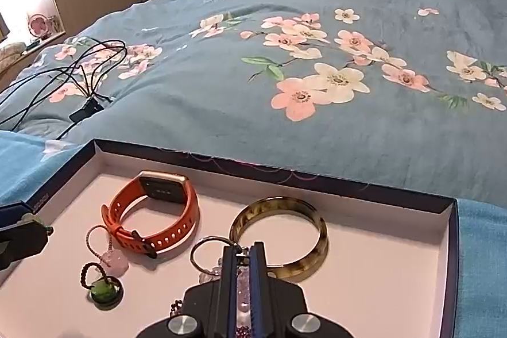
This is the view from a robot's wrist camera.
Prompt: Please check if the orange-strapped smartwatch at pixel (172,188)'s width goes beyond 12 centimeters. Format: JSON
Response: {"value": false}

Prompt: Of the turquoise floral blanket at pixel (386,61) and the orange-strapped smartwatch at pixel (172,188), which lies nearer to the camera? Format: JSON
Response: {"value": "orange-strapped smartwatch"}

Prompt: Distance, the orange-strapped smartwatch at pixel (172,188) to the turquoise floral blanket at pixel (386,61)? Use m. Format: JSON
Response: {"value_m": 0.490}

